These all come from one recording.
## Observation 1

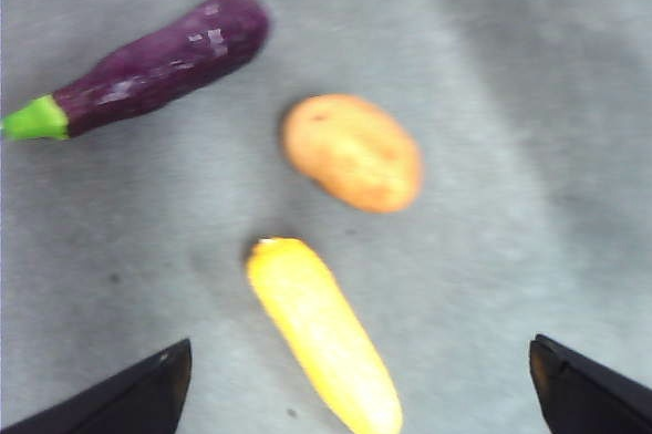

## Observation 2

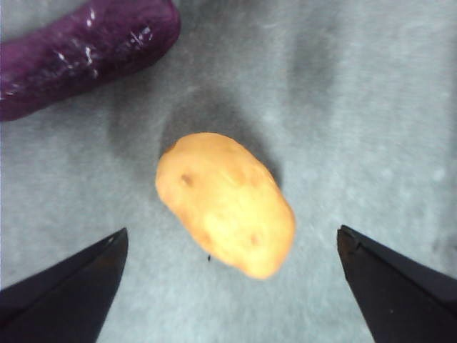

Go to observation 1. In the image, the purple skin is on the left.
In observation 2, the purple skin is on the left.
